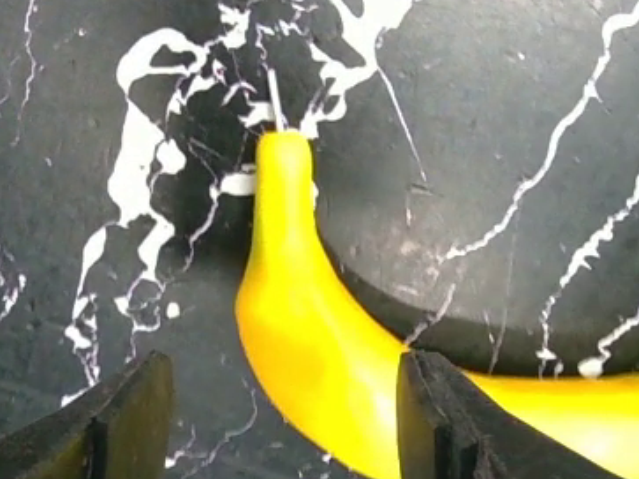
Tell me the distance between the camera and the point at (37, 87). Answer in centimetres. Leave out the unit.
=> 18.8
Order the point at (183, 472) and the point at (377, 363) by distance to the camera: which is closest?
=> point at (377, 363)
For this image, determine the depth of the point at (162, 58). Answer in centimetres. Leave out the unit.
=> 18.7
